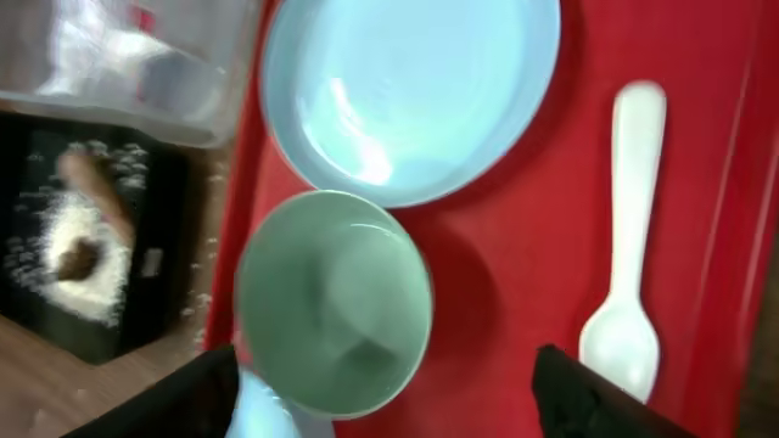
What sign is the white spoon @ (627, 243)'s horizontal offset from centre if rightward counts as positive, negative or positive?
positive
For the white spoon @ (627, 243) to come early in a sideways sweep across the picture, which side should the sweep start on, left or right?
right
